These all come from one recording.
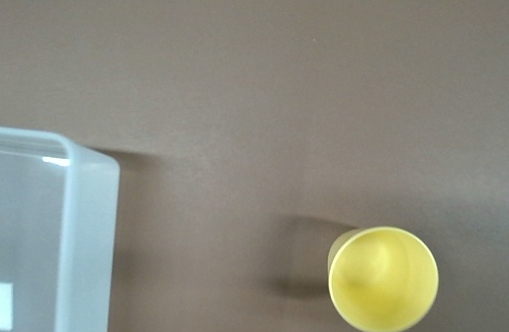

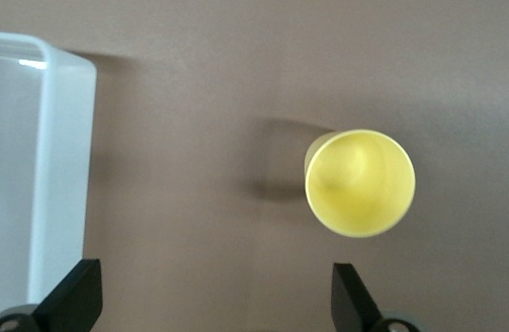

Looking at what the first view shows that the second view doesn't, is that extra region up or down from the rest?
Up
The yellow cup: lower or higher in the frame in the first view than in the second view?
Lower
